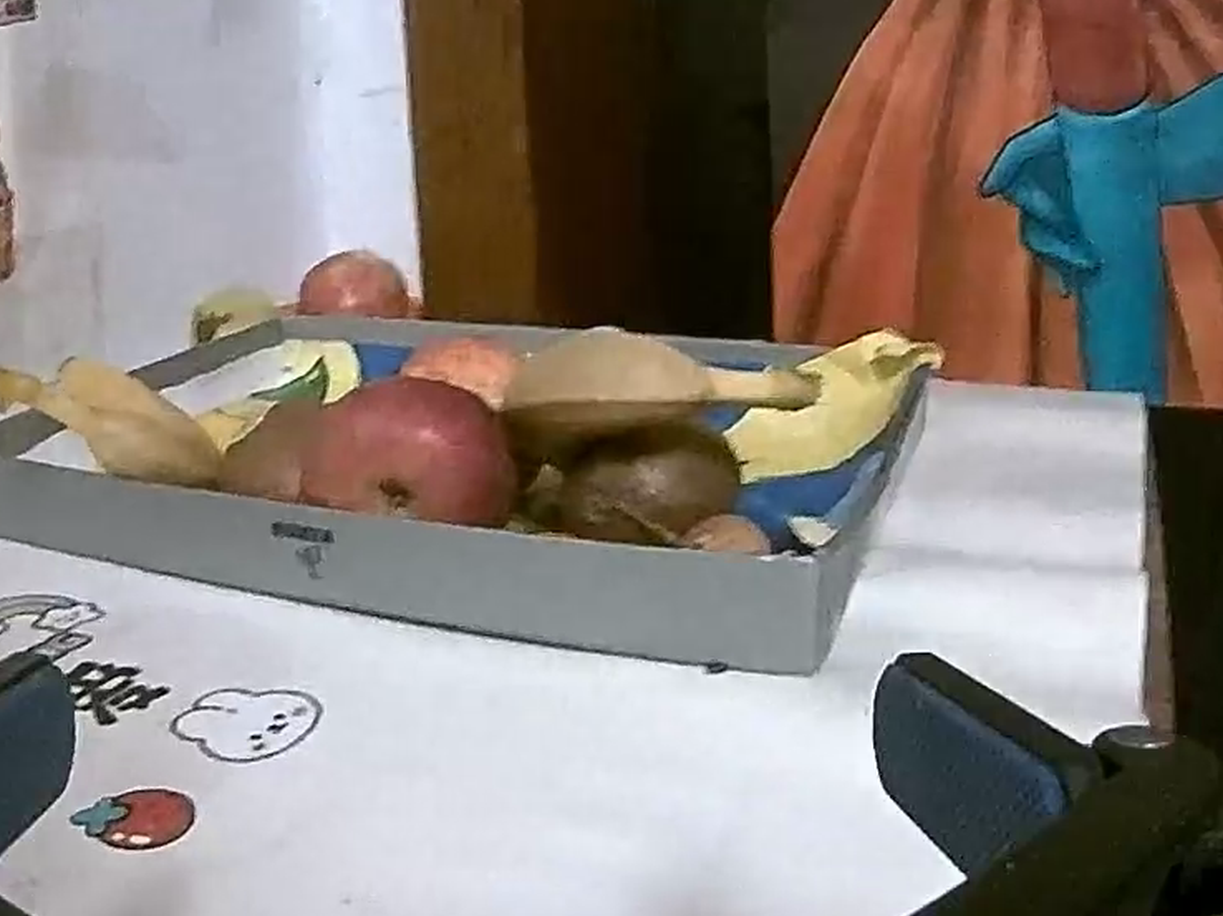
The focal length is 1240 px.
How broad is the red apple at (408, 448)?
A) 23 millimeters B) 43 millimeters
B)
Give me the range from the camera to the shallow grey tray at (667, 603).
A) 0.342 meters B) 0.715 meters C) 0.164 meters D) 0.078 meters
A)
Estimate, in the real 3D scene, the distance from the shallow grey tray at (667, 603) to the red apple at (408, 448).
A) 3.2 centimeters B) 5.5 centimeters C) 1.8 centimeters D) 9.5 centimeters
D)
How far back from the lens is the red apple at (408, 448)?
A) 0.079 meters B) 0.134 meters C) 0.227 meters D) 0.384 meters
D)
